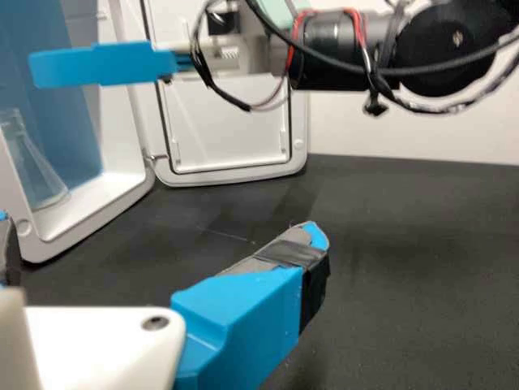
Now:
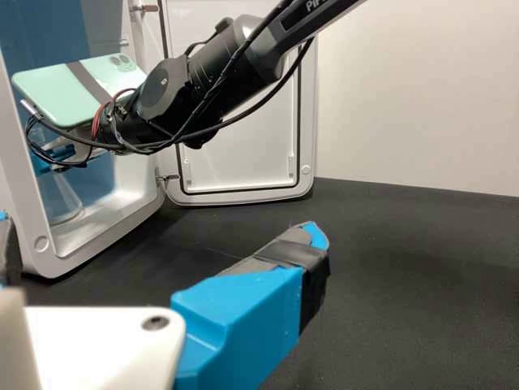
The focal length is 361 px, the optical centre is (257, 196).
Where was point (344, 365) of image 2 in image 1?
[340, 338]
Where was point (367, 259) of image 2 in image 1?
[363, 232]
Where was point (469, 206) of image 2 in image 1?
[468, 176]
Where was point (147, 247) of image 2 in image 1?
[136, 229]
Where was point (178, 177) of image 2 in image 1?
[166, 157]
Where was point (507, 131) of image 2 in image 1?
[505, 96]
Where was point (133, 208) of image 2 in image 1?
[121, 190]
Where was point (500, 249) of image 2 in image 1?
[500, 217]
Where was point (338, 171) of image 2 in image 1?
[333, 146]
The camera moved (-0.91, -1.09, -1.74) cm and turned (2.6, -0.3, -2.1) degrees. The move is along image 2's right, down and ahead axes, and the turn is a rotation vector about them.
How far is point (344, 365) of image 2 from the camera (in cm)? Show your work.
Match in image 1: (340, 338)
Lens distortion: small
Corrected for the turn = (340, 338) rotated by (-2.6, 0.3, 2.1) degrees = (338, 361)
Disparity in x = 338 - 344 = -6 px, too small to triangulate
Estimated depth ≈ 32.1 cm
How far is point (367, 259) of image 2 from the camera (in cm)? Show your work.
Match in image 1: (363, 232)
Lens distortion: small
Corrected for the turn = (363, 232) rotated by (-2.6, 0.3, 2.1) degrees = (364, 253)
Disparity in y = 253 - 259 = -6 px, too small to triangulate
Estimated depth ≈ 47.7 cm
